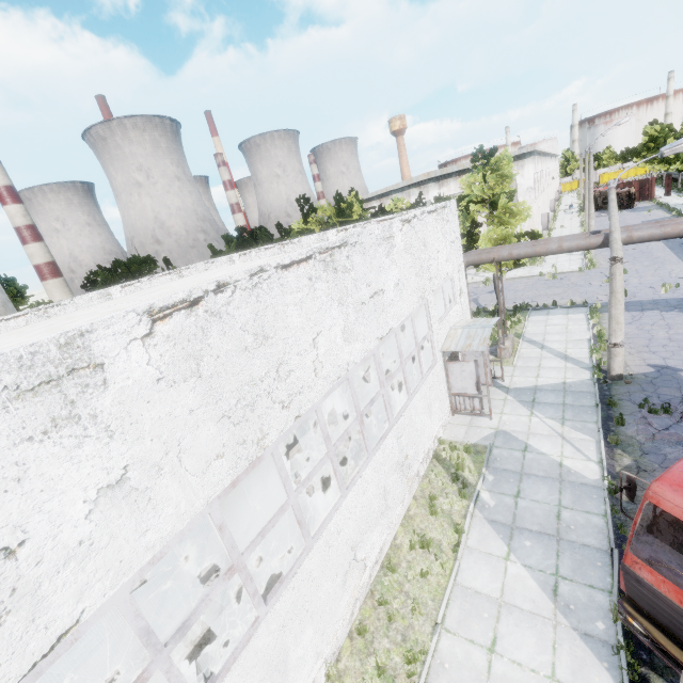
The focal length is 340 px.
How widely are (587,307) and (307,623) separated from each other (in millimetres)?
22056

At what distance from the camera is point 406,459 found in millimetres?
10188

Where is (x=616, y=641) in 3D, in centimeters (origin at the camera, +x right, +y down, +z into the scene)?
(509, 556, 632)

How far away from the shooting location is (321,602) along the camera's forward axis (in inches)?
267

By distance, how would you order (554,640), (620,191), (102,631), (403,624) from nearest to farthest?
(554,640)
(403,624)
(102,631)
(620,191)

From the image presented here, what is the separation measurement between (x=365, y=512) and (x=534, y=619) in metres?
3.89

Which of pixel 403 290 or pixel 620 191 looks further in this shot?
pixel 620 191

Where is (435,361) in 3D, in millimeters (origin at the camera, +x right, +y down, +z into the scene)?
(3476, 727, 12570)

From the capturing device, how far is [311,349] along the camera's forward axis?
662cm

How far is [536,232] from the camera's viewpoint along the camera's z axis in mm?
20219

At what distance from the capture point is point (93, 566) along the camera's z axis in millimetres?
3613

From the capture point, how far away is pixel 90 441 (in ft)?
11.8

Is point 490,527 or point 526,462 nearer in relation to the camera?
point 490,527

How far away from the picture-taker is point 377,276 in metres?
8.87

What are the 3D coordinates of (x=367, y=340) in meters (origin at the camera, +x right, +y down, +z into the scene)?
(0.64, -0.01, 8.41)

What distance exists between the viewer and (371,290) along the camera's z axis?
340 inches

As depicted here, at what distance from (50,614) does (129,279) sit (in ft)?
98.7

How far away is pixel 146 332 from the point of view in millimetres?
4094

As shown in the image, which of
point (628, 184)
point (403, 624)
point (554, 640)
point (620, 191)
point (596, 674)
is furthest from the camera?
point (628, 184)

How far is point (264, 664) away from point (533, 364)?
15230mm

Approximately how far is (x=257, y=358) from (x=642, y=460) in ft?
36.9

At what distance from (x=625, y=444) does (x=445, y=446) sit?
17.4 feet

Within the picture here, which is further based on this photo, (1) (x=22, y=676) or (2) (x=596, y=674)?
(2) (x=596, y=674)
